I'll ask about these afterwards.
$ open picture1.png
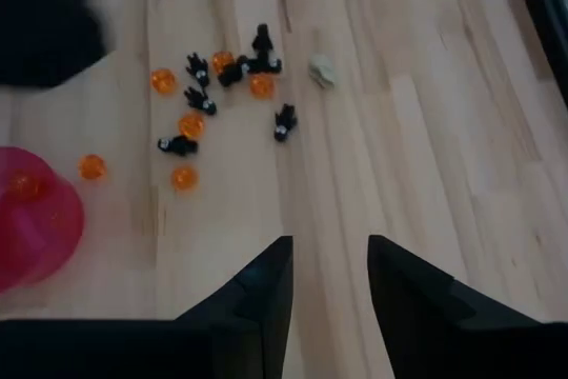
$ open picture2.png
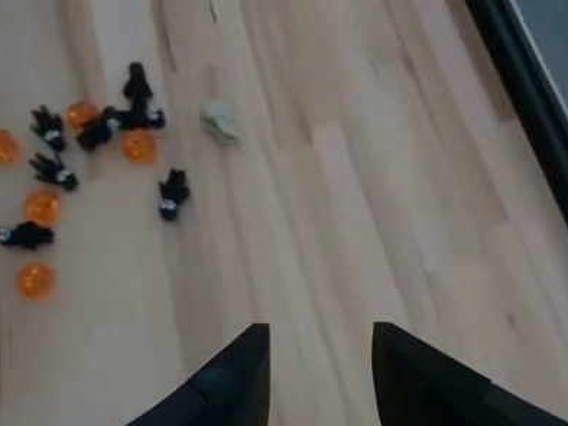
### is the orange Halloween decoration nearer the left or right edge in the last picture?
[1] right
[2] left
2

